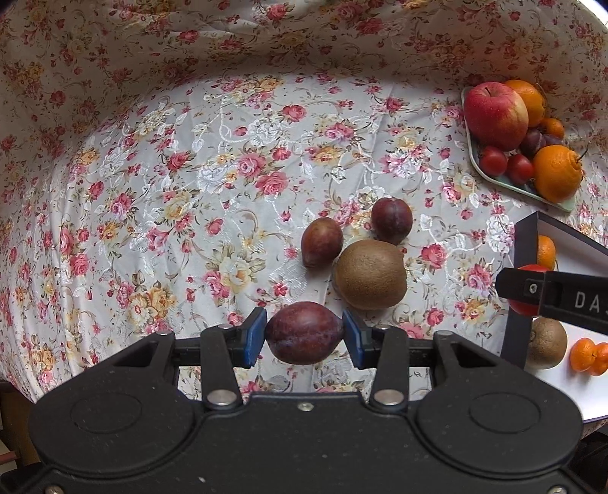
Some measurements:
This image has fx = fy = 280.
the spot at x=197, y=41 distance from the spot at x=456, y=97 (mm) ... 324
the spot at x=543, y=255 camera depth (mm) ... 199
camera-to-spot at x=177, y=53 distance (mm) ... 268
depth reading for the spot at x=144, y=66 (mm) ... 278
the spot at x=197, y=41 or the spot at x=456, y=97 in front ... spot at x=197, y=41
